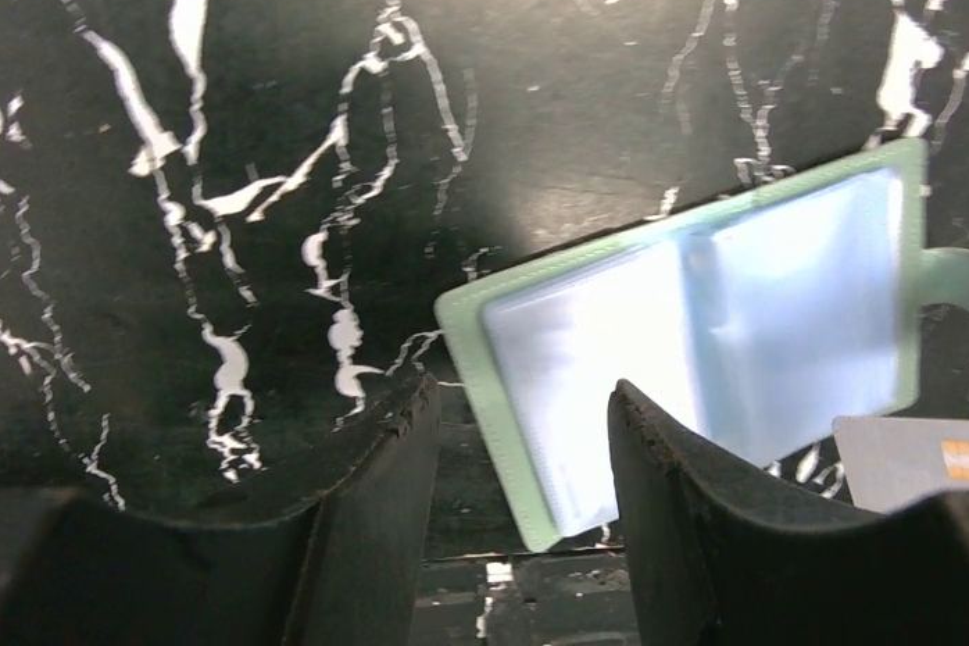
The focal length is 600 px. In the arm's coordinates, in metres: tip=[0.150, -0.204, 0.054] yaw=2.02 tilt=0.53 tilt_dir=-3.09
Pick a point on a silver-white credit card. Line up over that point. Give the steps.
Silver-white credit card: at (911, 459)
Going straight down, the gripper lands at: (494, 328)
Error right in the picture ≈ 0.083 m
Error up in the picture ≈ -0.008 m
Picture right, in the arm's axes = (cos(yaw), sin(yaw)) = (cos(2.02), sin(2.02)) = (-0.434, 0.901)
Picture up, in the arm's axes = (-sin(yaw), cos(yaw)) = (-0.901, -0.434)
Move = error right × picture right + error up × picture up = 0.083 × (-0.434, 0.901) + (-0.008) × (-0.901, -0.434) = (-0.029, 0.078) m
Target = tip + move = (0.150, -0.204) + (-0.029, 0.078) = (0.121, -0.126) m
Length of the move = √((-0.029)² + 0.078²) = 0.083 m
Lined up already (within 0.02 m)? 0.083 ≥ 0.02, so no
